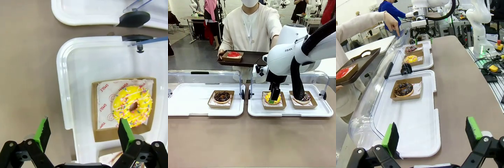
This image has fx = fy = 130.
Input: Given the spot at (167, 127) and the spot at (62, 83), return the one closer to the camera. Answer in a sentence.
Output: From the camera's viewpoint, the closer of the spot at (167, 127) and the spot at (62, 83) is the spot at (62, 83).
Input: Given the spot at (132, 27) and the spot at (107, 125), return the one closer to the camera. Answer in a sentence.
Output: From the camera's viewpoint, the closer of the spot at (132, 27) and the spot at (107, 125) is the spot at (132, 27).
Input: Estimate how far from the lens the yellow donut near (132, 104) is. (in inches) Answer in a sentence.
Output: From the viewpoint of this photo, the yellow donut near (132, 104) is 9.8 inches away.
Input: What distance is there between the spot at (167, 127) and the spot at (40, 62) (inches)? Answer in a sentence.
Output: Measured point to point, the spot at (167, 127) and the spot at (40, 62) are 14.8 inches apart.
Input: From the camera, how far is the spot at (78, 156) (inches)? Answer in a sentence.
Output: The spot at (78, 156) is at a depth of 11.0 inches.
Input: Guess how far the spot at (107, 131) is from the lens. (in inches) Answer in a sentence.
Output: The spot at (107, 131) lies at roughly 10.8 inches from the camera.
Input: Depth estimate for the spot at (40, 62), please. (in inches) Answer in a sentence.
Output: Relative to the camera, the spot at (40, 62) sits at a depth of 9.7 inches.
